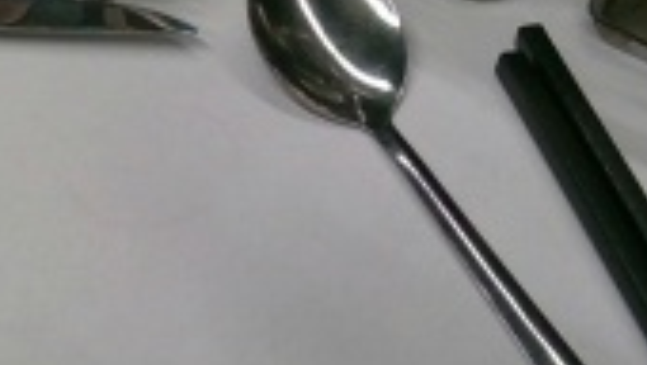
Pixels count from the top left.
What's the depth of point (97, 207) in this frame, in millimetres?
178 millimetres
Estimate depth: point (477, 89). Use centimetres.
20.2 centimetres
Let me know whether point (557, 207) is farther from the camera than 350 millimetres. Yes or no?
No
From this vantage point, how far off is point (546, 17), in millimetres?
221 millimetres
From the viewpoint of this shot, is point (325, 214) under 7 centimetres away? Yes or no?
No
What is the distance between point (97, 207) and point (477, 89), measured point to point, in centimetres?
9.3 centimetres
